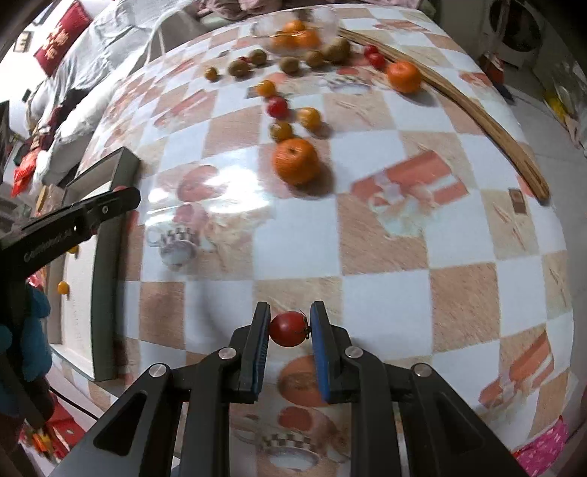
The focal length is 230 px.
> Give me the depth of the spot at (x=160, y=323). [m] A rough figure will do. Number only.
0.18
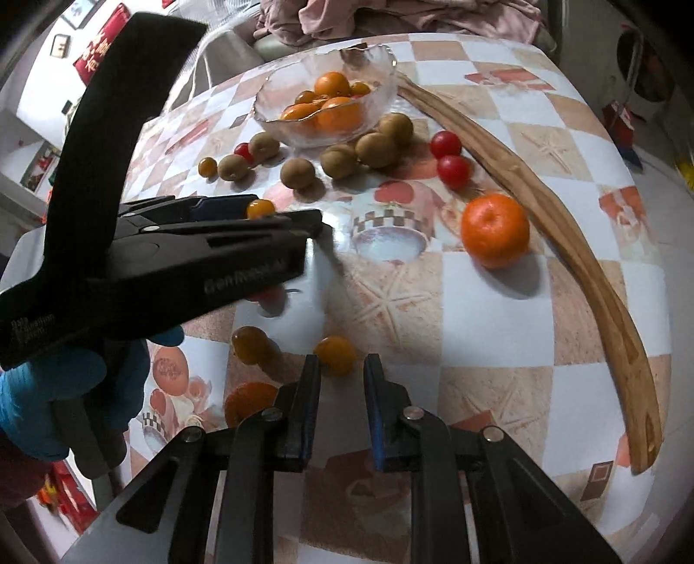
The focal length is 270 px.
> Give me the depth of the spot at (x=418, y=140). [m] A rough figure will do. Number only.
0.17
